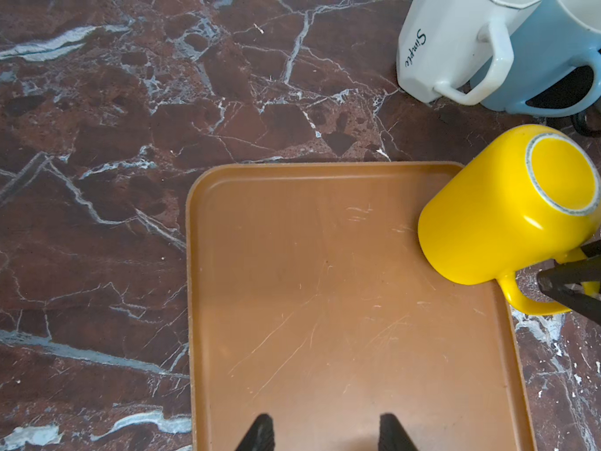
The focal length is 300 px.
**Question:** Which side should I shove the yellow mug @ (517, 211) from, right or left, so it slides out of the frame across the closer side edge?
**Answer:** Left

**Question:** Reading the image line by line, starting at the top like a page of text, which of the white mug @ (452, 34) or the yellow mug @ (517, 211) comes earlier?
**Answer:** The white mug

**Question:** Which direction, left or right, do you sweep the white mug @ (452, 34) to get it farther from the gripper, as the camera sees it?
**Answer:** Right

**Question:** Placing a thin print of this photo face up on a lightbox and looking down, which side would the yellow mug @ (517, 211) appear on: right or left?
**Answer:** Right

